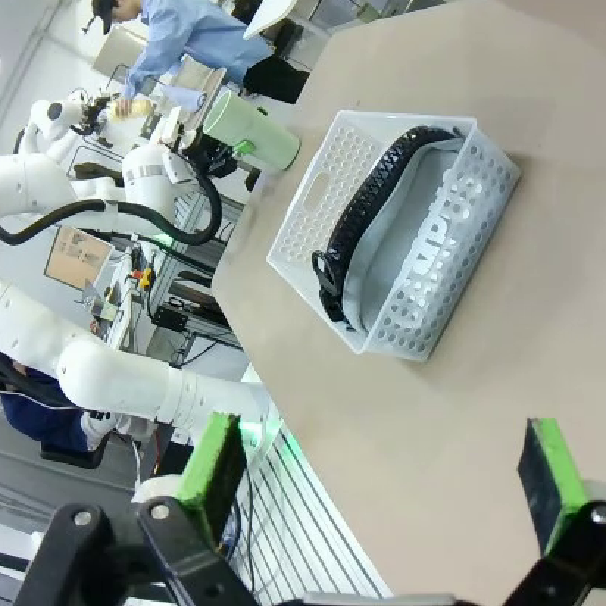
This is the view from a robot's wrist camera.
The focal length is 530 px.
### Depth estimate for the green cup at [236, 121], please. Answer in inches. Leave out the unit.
34.7

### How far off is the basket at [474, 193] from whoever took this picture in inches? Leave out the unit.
17.1

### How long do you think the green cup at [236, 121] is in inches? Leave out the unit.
6.8

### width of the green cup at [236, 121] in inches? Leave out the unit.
3.2

